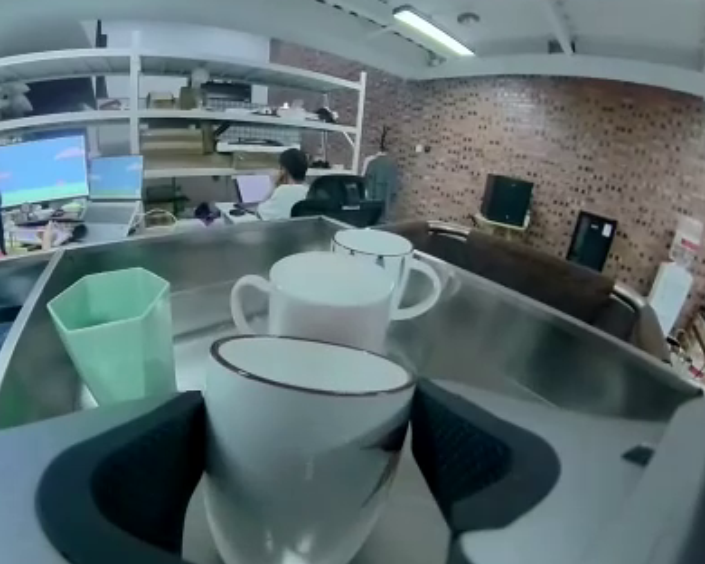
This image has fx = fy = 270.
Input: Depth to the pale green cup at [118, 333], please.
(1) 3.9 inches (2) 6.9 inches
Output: 1
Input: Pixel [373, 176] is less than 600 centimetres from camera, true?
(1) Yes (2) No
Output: 1
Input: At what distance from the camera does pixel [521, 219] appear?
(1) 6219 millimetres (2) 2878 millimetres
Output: 2
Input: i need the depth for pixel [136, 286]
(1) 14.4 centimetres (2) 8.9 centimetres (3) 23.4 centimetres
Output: 1
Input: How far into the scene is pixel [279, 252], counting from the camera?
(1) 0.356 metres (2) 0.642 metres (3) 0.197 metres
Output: 1
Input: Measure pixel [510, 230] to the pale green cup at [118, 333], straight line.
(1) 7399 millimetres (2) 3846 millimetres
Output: 2
